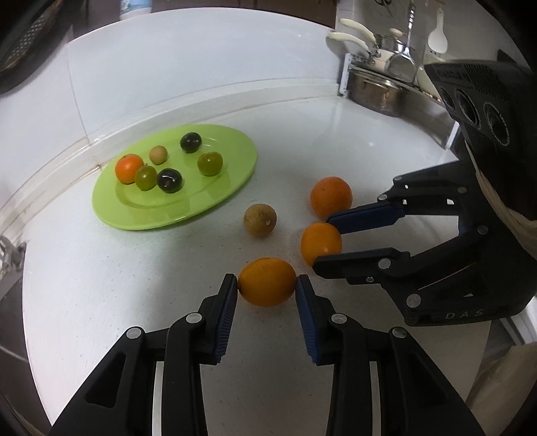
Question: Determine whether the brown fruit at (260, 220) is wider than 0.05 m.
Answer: no

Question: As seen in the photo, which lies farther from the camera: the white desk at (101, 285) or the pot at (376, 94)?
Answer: the pot

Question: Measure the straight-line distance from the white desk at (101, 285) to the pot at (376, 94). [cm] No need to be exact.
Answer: approximately 73 cm

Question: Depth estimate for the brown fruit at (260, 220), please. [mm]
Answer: approximately 164 mm

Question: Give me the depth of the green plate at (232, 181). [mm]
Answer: approximately 204 mm

